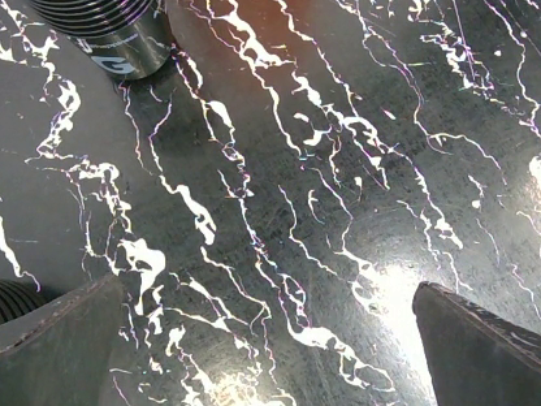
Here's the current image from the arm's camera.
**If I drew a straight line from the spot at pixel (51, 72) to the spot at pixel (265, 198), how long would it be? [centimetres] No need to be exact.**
21

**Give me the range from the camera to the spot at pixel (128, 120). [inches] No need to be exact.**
16

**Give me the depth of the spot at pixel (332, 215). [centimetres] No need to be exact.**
39

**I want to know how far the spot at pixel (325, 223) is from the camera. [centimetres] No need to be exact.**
39

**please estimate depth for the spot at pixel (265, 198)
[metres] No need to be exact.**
0.39

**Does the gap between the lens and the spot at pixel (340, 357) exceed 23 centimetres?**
Yes

